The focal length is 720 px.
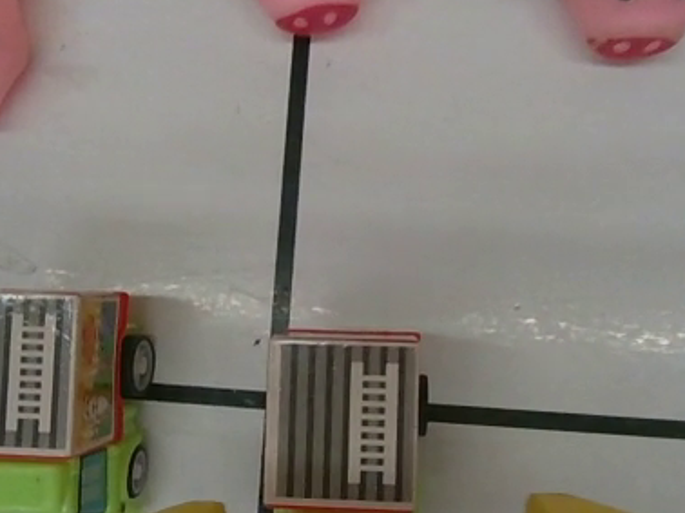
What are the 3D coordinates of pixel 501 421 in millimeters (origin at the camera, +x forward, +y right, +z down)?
(154, 34, 36)

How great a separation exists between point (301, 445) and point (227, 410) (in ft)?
0.120

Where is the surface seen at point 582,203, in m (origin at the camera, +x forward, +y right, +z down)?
(0.157, 0.053, -0.012)

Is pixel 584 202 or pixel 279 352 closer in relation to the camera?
pixel 279 352

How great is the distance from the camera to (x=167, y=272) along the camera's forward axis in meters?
0.162

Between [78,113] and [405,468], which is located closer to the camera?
[405,468]

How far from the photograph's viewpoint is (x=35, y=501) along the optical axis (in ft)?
0.427

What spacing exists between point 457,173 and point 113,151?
0.258 feet

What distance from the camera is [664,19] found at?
0.466 feet

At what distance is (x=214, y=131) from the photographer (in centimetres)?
16.4

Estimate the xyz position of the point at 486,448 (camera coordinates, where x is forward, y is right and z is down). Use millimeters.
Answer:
(153, 31, 42)

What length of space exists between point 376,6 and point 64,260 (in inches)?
3.60

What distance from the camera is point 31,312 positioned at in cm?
12.6

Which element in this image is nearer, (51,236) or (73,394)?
(73,394)

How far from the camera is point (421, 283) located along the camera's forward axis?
0.158 m

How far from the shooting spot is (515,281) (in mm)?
156

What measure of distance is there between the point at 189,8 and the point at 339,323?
81mm

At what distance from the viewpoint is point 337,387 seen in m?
0.127

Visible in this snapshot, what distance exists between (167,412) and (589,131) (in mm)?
113

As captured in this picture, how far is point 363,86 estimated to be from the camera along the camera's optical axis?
0.534 feet
